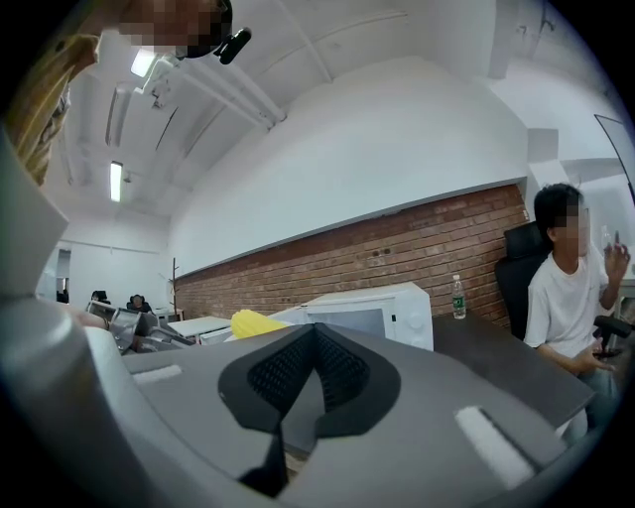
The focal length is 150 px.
Question: So how far away from us is point x=190, y=259 in this picture?
[A] 543.4 cm
[B] 189.2 cm
[C] 320.6 cm
[D] 920.9 cm
Answer: [B] 189.2 cm

Question: camera-to-point x=196, y=215 minus camera-to-point x=398, y=125?
[A] 69.4 cm
[B] 115.9 cm
Answer: [B] 115.9 cm

Question: Compute the depth of point x=323, y=230 in camera coordinates.
[A] 101.7 cm
[B] 164.9 cm
[C] 433.5 cm
[D] 267.3 cm
Answer: [A] 101.7 cm

Question: Would you say point x=345, y=322 or point x=291, y=236 is farther from the camera?
[A] point x=345, y=322
[B] point x=291, y=236
Answer: [B] point x=291, y=236

Question: How far from point x=291, y=236 is point x=398, y=125?
[A] 167.0 cm
[B] 384.7 cm
[C] 110.0 cm
[D] 253.5 cm
Answer: [C] 110.0 cm

